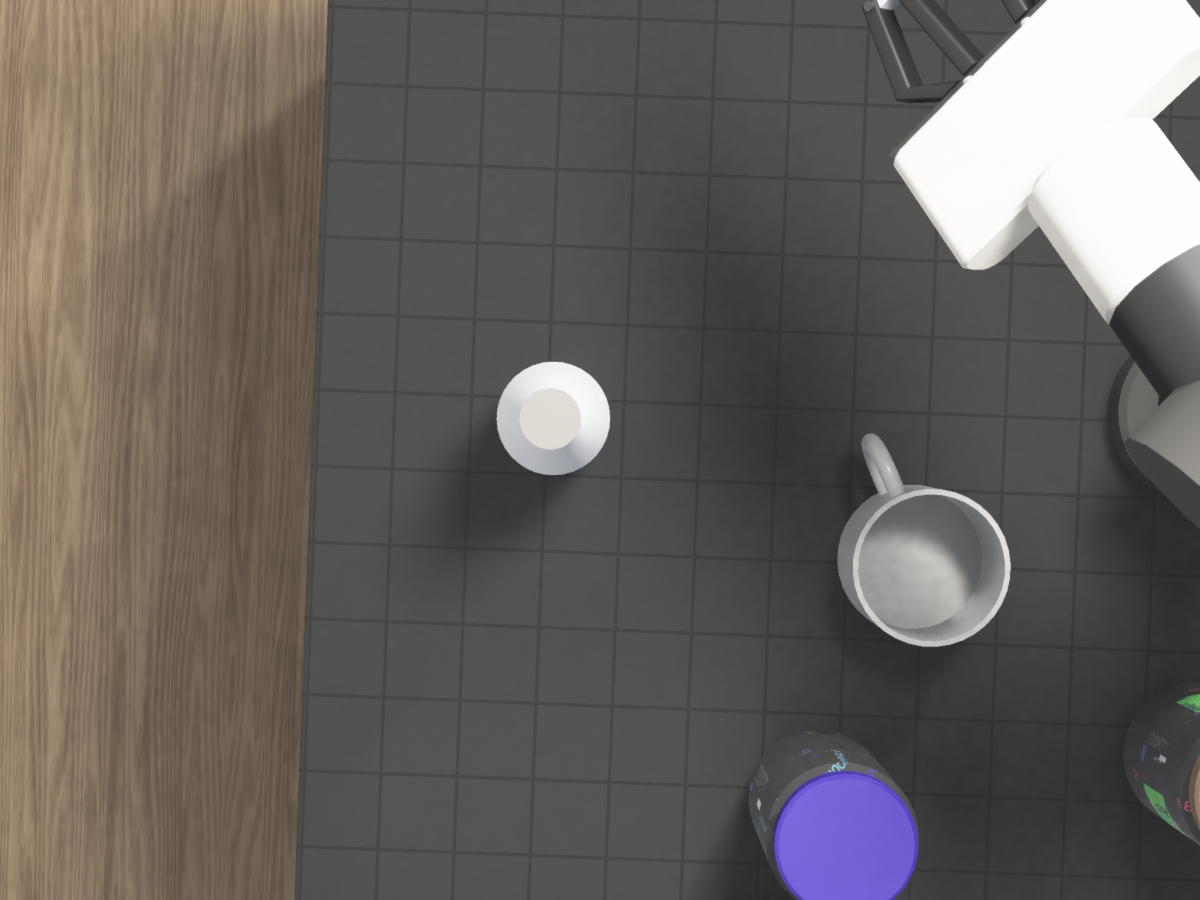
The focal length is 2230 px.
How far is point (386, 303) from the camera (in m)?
1.318
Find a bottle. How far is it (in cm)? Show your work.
Location: (553, 418)
Edge pixels: (497, 418), (609, 418)
Apparent span = 609 − 497 = 112 px
Actual span ≈ 5.9 cm
Depth = focal length × actual span / apparent span = 2230 × 5.9 / 112 = 117.5 cm
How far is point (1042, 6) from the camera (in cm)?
88.3
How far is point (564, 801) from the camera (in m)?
1.323
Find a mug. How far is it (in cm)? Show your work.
Location: (921, 558)
Edge pixels: (852, 514), (996, 611)
Apparent span = √((996 − 852)² + (611 − 514)²) = 174 px
Actual span ≈ 10.0 cm
Depth = focal length × actual span / apparent span = 2230 × 10.0 / 174 = 128.2 cm
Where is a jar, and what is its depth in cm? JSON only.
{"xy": [832, 819], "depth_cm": 117.1}
